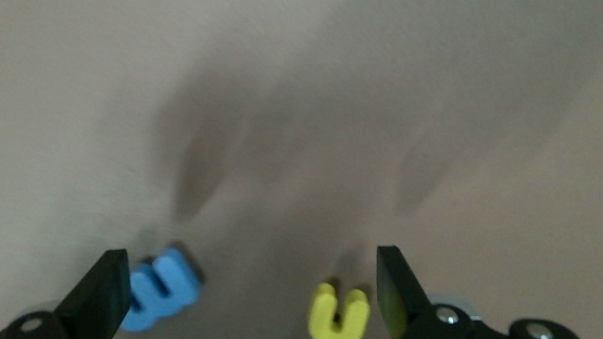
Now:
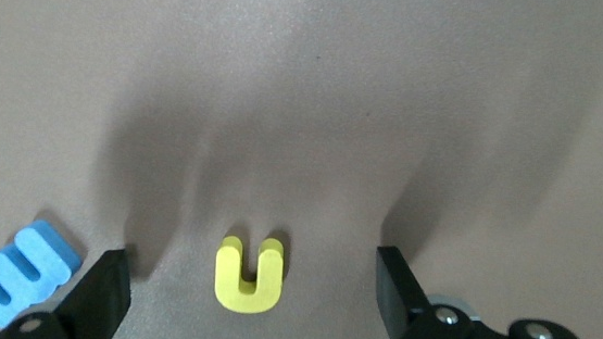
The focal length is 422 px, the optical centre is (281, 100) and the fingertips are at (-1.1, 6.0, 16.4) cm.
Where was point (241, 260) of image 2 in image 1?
[335, 306]
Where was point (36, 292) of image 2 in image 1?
[164, 308]
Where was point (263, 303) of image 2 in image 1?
out of view
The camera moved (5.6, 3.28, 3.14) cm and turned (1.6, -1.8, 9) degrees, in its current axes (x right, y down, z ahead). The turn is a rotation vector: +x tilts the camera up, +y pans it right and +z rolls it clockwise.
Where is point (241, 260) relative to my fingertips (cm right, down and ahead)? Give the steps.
In image 1: (335, 306)
Lens distortion: small
Corrected for the turn = (335, 306) rotated by (-1.6, 1.8, -9) degrees = (383, 310)
Parallax in x = 383 − 241 = 142 px
Pixels from centre = 383 − 281 = 102 px
Depth = (focal length × move right − pixels from centre × move ahead) ÷ parallax = (422 × 5.6 − 102 × 3.14) ÷ 142 = (2363.2 − 320.28) ÷ 142 = 2042.92 ÷ 142 = 14.4 cm
Right of the camera = (x − centre x) × depth ÷ focal length = (241 − 281) × 14.4 ÷ 422 = -1.4 cm
Down from the camera = (y − centre y) × depth ÷ focal length = (260 − 100) × 14.4 ÷ 422 = 5.5 cm
Offset = (right, down, depth) − fingertips = (-1.4, 5.5, 14.4) − (-1.1, 6.0, 16.4) = (-0.3, -0.5, -2.0) cm
Between the fingers? yes
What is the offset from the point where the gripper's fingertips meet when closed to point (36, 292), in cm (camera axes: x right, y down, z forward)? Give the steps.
In image 1: (164, 308)
Lens distortion: small
Corrected for the turn = (164, 308) rotated by (-1.6, 1.8, -9) degrees = (212, 336)
Parallax in x = 212 − 36 = 176 px
Pixels from centre = 212 − 281 = -69 px
Depth = (focal length × move right − pixels from centre × move ahead) ÷ parallax = (422 × 5.6 − (-69) × 3.14) ÷ 176 = (2363.2 − (-216.66)) ÷ 176 = 2579.86 ÷ 176 = 14.7 cm
Right of the camera ≈ -8.7 cm
Down from the camera ≈ 6.8 cm
Offset = (right, down, depth) − fingertips = (-8.7, 6.8, 14.7) − (-1.1, 6.0, 16.4) = (-7.6, 0.8, -1.7) cm
Between the fingers? no
